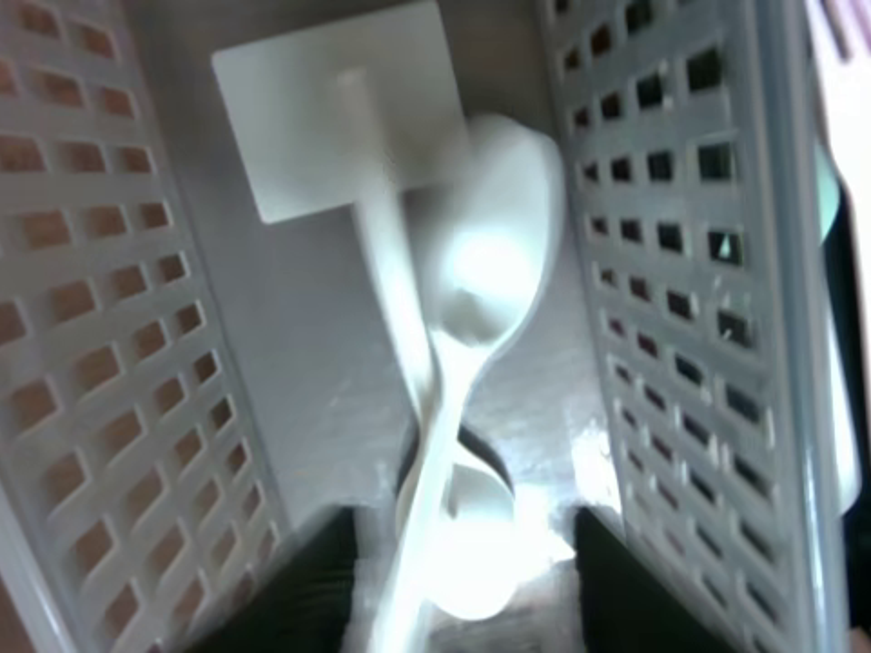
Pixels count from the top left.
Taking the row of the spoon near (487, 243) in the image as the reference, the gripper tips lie below it.
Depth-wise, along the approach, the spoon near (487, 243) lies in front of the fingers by 79mm.
